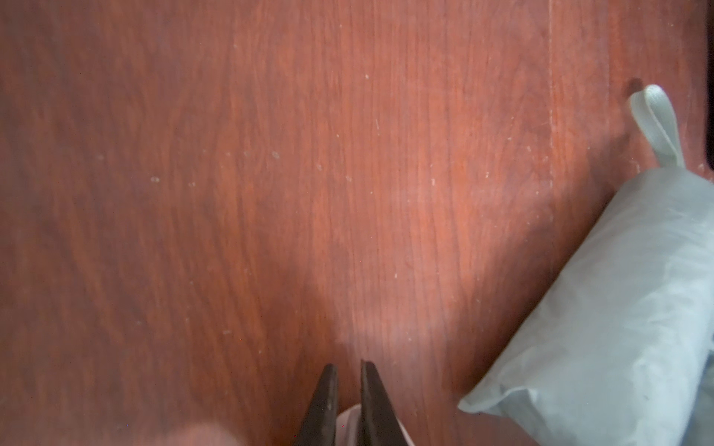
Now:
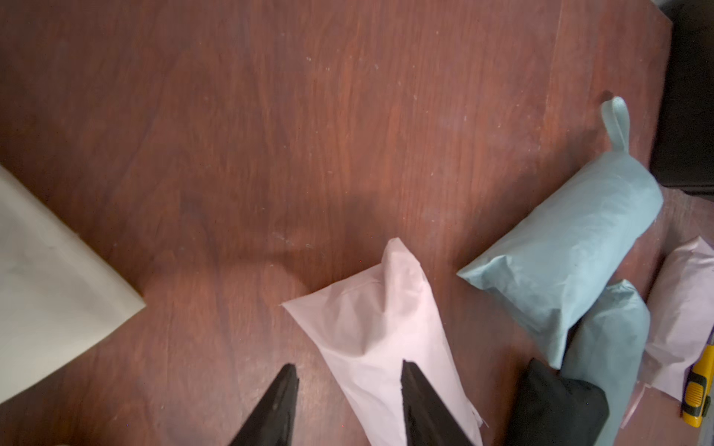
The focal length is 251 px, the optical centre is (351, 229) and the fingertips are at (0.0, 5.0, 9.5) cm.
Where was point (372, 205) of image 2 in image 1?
[307, 356]
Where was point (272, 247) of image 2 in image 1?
out of view
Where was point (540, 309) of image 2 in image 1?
out of view
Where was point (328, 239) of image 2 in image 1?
[241, 426]
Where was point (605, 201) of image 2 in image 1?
[671, 263]
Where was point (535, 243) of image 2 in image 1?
[572, 361]
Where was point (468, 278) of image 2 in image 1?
[478, 412]
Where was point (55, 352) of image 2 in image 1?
out of view
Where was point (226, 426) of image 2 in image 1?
out of view
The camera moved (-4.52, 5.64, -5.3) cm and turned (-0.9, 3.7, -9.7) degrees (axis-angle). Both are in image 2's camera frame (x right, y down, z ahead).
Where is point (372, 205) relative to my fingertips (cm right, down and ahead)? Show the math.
Same point in image 1: (307, 356)
Lens distortion: small
With the camera's turn undone = (307, 356) rotated by (0.9, -3.7, 9.7) degrees = (270, 342)
Shift in y = 342 − 205 = 137 px
Pixels from centre = 342 − 229 = 113 px
Depth = (focal length × move down − pixels from centre × move ahead) ÷ shift = (251 × 5.64 − 113 × (-5.3)) ÷ 137 = (1415.64 − (-598.9)) ÷ 137 = 2014.54 ÷ 137 = 14.7 cm
Right of the camera = (x − centre x) × depth ÷ focal length = (372 − 351) × 14.7 ÷ 251 = 1.2 cm
Down from the camera = (y − centre y) × depth ÷ focal length = (205 − 229) × 14.7 ÷ 251 = -1.4 cm
Offset = (right, down, depth) − fingertips = (1.2, -1.4, 14.7) − (0.0, 5.0, 9.5) = (1.2, -6.4, 5.2) cm
Would closing now pinch that exact spot? no
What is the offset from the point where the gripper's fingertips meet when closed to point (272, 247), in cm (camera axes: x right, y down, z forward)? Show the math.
Same point in image 1: out of view, so can't triangulate
Estimated depth ≈ 13.5 cm
Right of the camera = (x − centre x) × depth ÷ focal length = (272 − 351) × 13.5 ÷ 251 = -4.2 cm
Down from the camera = (y − centre y) × depth ÷ focal length = (247 − 229) × 13.5 ÷ 251 = 1.0 cm
Offset = (right, down, depth) − fingertips = (-4.2, 1.0, 13.5) − (0.0, 5.0, 9.5) = (-4.2, -4.0, 4.0) cm
Would closing now pinch that exact spot? no
